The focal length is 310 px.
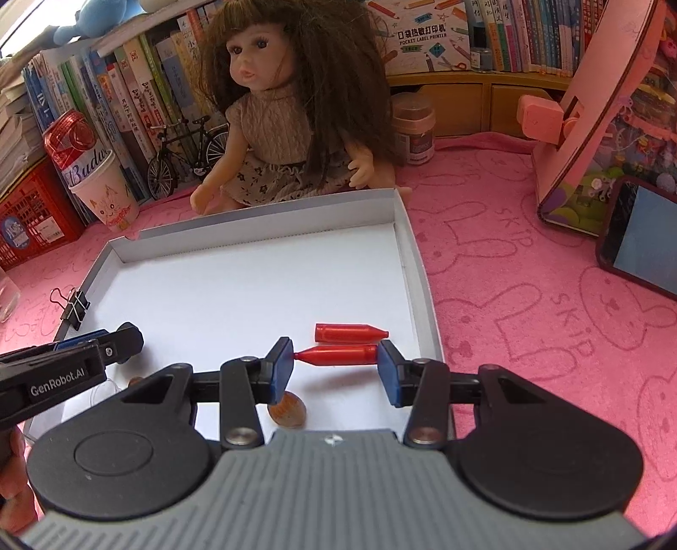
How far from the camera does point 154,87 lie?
317mm

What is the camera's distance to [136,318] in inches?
9.38

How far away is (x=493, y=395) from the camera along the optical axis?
0.07 m

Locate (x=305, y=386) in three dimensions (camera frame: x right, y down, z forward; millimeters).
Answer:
(-18, 69, 179)

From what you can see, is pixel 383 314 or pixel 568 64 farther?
pixel 568 64

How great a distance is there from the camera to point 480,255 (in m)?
0.23

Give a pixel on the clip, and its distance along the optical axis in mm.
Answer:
(76, 307), 222 mm

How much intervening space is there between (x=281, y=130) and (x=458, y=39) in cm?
23.7

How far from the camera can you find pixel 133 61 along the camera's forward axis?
28.0 cm

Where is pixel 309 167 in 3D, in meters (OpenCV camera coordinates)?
(-0.025, -0.099, 0.293)

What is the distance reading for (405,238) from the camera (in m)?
0.22

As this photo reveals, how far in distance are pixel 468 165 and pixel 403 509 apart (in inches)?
13.63

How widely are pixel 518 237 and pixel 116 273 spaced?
0.40 metres

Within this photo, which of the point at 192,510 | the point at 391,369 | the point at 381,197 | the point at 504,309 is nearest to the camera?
the point at 192,510

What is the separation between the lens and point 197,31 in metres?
0.27

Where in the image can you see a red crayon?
[337,354]

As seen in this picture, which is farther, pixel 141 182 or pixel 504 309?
pixel 141 182

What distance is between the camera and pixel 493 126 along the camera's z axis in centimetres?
33.7

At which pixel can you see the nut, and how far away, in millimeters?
[288, 411], 155 millimeters

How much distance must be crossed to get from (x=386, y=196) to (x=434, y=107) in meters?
0.17
